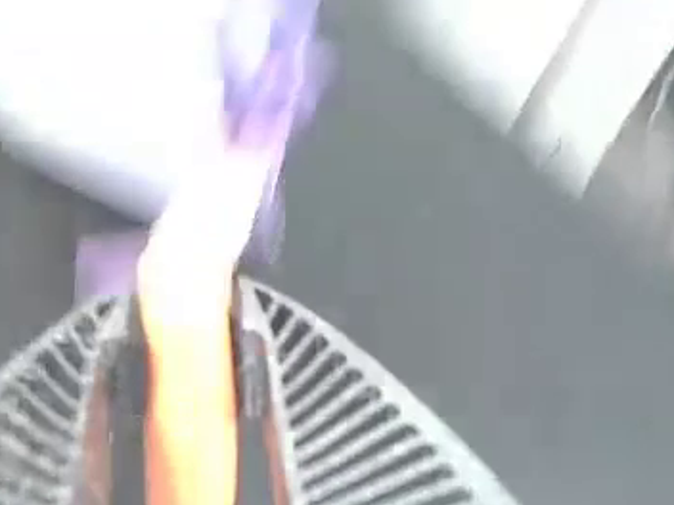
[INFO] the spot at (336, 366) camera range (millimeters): 118
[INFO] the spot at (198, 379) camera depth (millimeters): 127
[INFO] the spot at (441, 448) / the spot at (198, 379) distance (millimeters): 41
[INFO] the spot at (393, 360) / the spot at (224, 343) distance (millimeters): 244
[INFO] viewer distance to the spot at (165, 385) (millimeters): 127
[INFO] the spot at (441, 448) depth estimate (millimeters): 103
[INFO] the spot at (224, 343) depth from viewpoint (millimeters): 130
